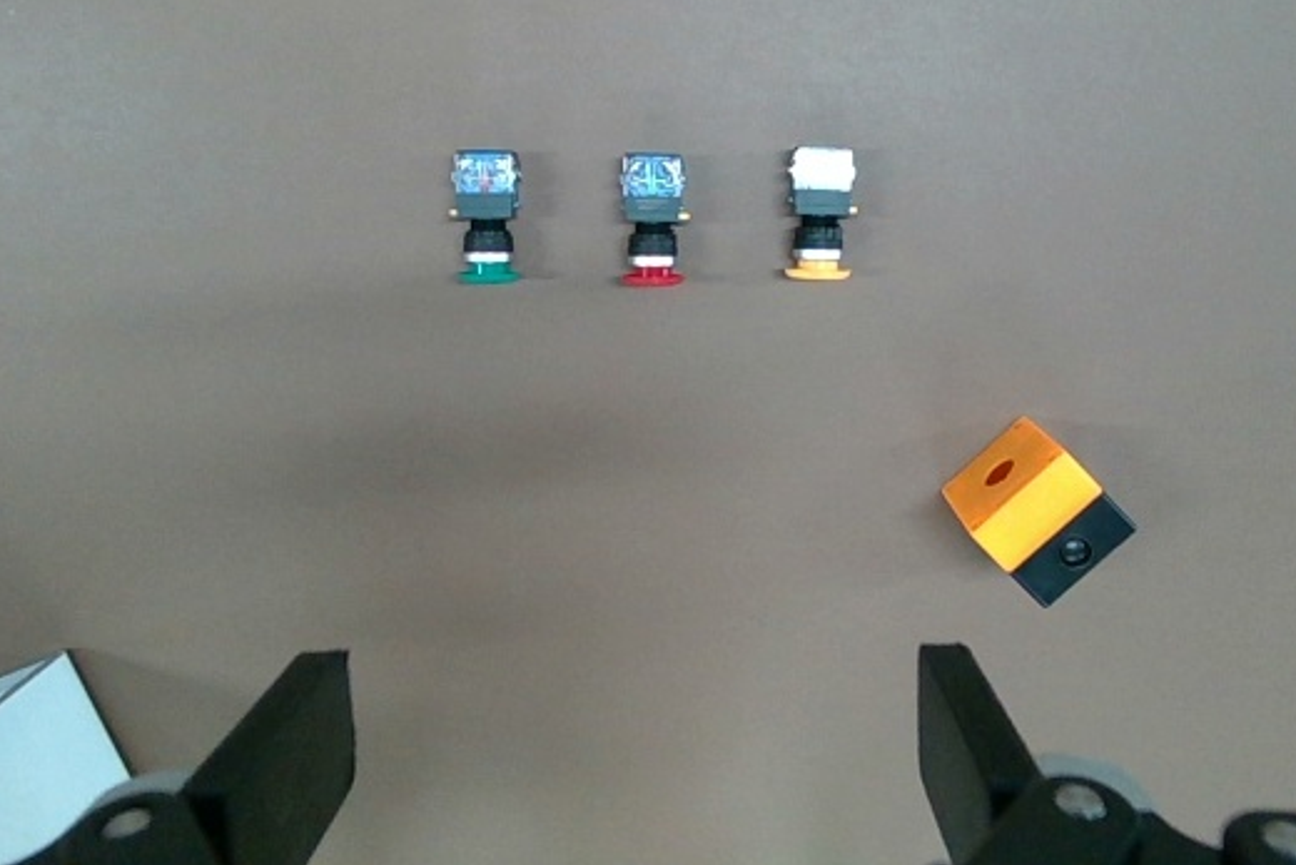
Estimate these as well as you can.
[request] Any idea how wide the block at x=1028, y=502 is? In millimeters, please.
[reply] 90 millimeters
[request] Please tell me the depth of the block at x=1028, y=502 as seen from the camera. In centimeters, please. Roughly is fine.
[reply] 54 centimeters
